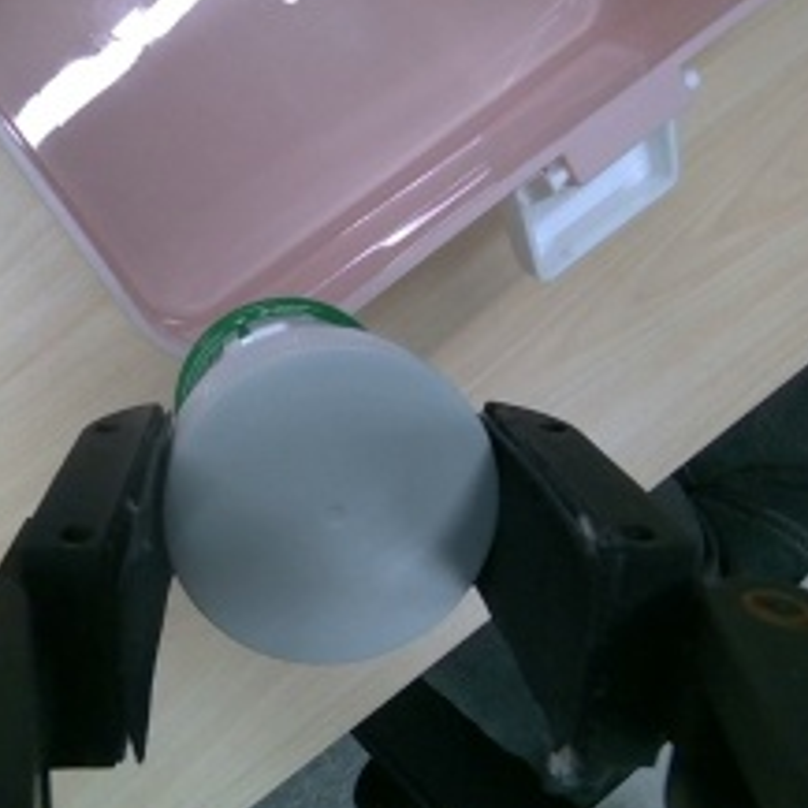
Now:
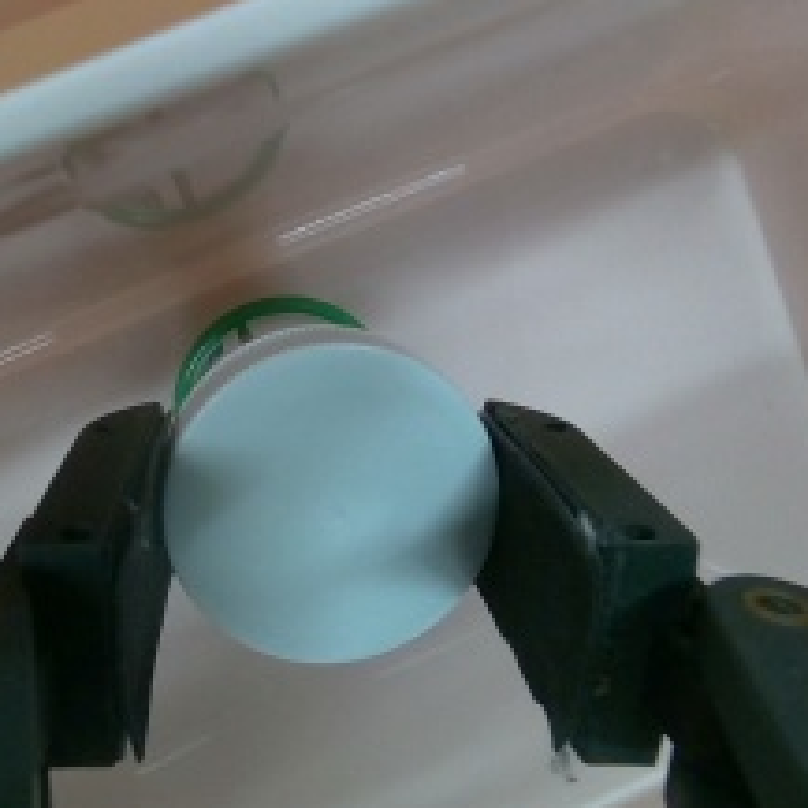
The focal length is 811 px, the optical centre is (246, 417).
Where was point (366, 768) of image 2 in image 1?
[300, 131]
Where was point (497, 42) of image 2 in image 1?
out of view
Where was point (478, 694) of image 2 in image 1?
[358, 69]
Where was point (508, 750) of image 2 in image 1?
[386, 104]
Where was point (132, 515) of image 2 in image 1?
on the gripper
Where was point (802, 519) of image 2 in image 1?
out of view
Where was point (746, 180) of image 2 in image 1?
out of view
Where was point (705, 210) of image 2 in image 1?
out of view
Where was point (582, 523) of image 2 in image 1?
on the gripper
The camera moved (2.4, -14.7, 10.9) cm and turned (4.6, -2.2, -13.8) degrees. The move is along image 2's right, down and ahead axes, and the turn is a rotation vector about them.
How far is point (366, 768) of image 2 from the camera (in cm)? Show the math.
Same point in image 1: (300, 131)
Lens distortion: small
Corrected for the turn = (300, 131) rotated by (-4.6, 2.2, 13.8) degrees = (387, 225)
Disparity in y = 225 - 768 = -543 px
Pixels from centre = 225 - 417 = -192 px
Depth = (focal length × move down - pixels from centre × move ahead) / disparity = (811 × (-14.7) - (-192) × 10.9) / (-543) = (-11921.7 - (-2092.8)) / (-543) = -9828.9 / (-543) = 18.1 cm
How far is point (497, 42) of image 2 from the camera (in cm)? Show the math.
Same point in image 1: out of view, so can't triangulate
Depth ≈ 15.8 cm
